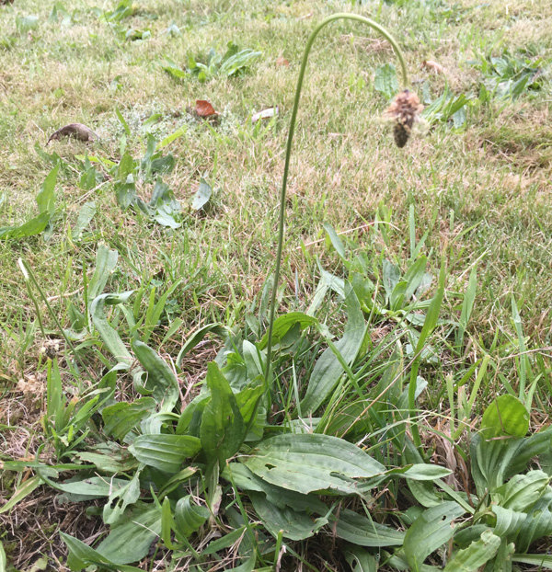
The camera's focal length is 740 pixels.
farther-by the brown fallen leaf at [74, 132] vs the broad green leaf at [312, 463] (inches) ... 12.4
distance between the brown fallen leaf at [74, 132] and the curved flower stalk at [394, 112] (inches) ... 17.3
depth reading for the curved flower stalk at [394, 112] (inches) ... 11.3
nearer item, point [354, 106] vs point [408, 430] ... point [408, 430]
